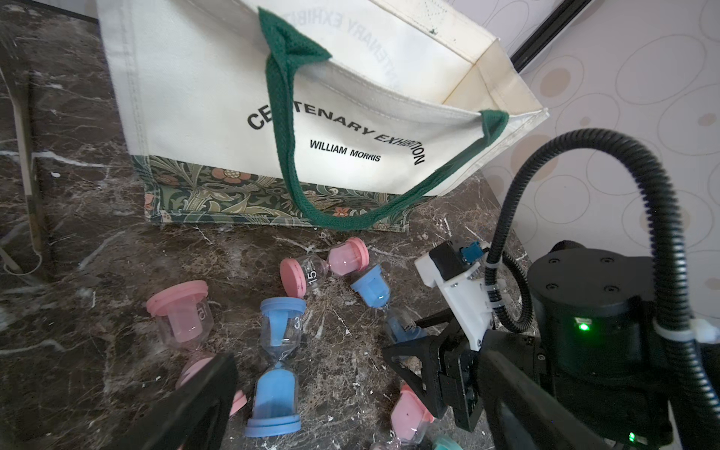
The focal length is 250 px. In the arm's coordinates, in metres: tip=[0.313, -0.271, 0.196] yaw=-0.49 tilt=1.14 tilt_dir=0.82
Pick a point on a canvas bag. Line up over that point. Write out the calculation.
Canvas bag: pixel (381, 122)
Going straight down, the gripper lands at: (263, 389)
Error right in the picture ≈ 0.027 m
Error up in the picture ≈ 0.166 m
Picture right, in the arm's axes = (cos(yaw), sin(yaw)) = (cos(-0.49), sin(-0.49)) = (0.882, -0.471)
Picture up, in the arm's axes = (-sin(yaw), cos(yaw)) = (0.471, 0.882)
Move = error right × picture right + error up × picture up = 0.027 × (0.882, -0.471) + 0.166 × (0.471, 0.882) = (0.102, 0.134) m
Goal = tip + move = (0.313, -0.271) + (0.102, 0.134) = (0.415, -0.137) m
Length of the move = √(0.102² + 0.134²) = 0.168 m
Lined up to begin with (within 0.02 m)? 0.168 ≥ 0.02, so no
